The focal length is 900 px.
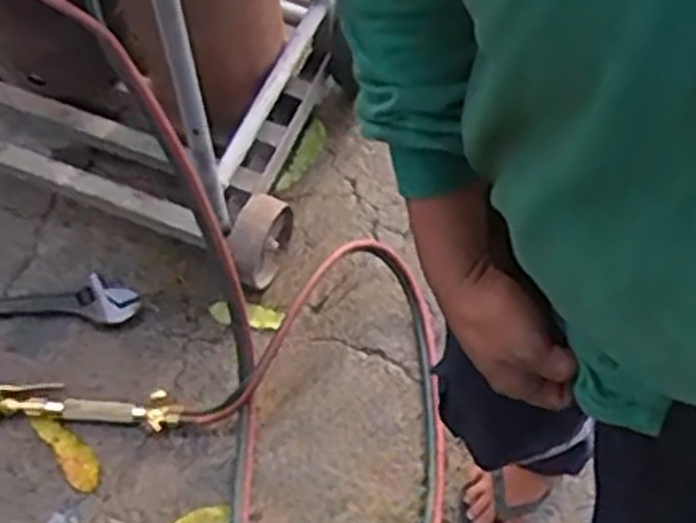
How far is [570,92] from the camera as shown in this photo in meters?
0.28

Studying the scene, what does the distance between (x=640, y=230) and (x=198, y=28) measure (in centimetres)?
98.1

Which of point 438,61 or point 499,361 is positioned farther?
point 499,361

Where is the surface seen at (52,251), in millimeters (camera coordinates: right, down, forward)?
(-515, -18, 1634)

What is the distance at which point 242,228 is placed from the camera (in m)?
1.39

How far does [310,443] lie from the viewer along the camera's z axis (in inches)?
55.92

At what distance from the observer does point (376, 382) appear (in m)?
1.46

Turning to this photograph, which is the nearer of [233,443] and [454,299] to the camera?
[454,299]

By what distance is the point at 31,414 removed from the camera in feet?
4.82

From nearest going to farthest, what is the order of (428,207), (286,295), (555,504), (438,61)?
1. (438,61)
2. (428,207)
3. (555,504)
4. (286,295)

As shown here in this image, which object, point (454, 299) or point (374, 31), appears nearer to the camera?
point (374, 31)

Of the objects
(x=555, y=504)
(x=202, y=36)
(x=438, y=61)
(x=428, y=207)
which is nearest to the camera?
(x=438, y=61)

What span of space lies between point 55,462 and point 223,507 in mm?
278

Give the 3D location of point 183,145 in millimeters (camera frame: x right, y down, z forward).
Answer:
(-213, -152, 1210)

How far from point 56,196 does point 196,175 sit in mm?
507

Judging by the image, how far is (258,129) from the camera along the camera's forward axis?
4.878ft

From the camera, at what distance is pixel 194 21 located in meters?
1.19

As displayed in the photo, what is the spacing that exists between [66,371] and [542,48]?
135.7 cm

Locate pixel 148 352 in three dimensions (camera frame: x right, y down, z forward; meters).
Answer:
(-0.324, 0.149, 1.511)

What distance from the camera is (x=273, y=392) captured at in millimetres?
1451

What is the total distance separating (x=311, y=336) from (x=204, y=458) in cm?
25.9

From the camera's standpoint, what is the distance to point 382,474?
1.38 m

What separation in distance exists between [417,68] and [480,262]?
0.13m
